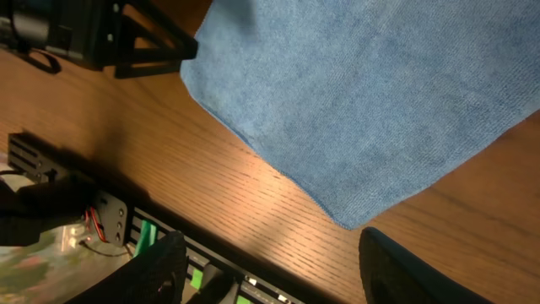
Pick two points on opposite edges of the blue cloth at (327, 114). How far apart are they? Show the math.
Real size ≈ 27.6 cm
Endpoints: (212, 114), (530, 114)
Apparent size = 530 - 212 = 318 px
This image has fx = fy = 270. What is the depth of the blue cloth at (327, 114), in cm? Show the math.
Depth = focal length · real size / apparent size = 270 · 27.6 / 318 = 23.4 cm
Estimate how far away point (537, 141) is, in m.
0.198
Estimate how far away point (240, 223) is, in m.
0.313
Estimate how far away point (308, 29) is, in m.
0.254
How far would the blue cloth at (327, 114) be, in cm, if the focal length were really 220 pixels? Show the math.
Depth = focal length · real size / apparent size = 220 · 27.6 / 318 = 19.1 cm
